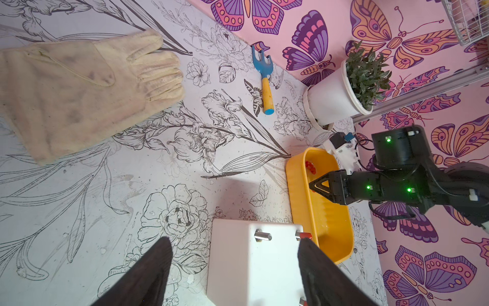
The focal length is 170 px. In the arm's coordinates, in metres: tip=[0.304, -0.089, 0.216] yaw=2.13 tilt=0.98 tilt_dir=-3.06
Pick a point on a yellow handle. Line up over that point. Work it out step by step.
Yellow handle: pixel (269, 110)
Where the gripper would land: (158, 229)
Offset right in the image ≈ 0.223 m
Offset up in the image ≈ 0.258 m
Image right, in the arm's axes = (cos(yaw), sin(yaw)) = (cos(2.13), sin(2.13)) = (-0.531, 0.848)
Image up, in the arm's axes = (-sin(yaw), cos(yaw)) = (-0.848, -0.531)
Move = offset right · image right + offset up · image up = 0.223 · (-0.531, 0.848) + 0.258 · (-0.848, -0.531) = (-0.337, 0.052) m
New position = tip + move = (0.304, -0.089) + (-0.337, 0.052) = (-0.033, -0.037) m
Distance to move = √((-0.337)² + 0.052²) = 0.341 m
Lined up before moving (within 0.02 m)? 0.341 ≥ 0.02, so no
